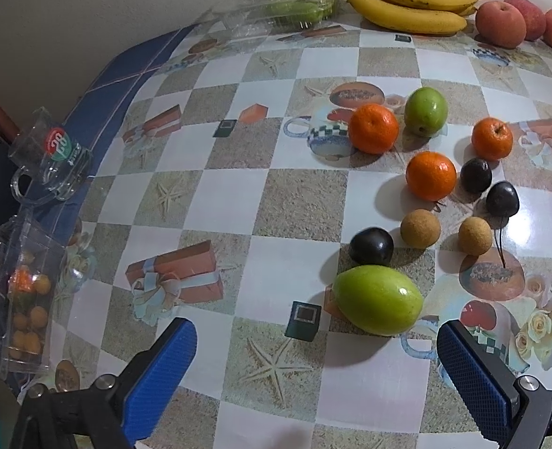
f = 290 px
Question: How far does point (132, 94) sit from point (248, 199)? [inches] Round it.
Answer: 13 inches

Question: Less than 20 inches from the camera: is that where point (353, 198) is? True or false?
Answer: True

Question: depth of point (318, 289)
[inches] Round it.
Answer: 7 inches

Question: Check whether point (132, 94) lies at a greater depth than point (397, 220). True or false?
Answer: True

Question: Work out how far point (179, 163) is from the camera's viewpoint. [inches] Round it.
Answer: 11 inches

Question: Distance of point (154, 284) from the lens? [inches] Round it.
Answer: 9 inches

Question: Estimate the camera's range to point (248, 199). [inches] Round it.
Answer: 9 inches

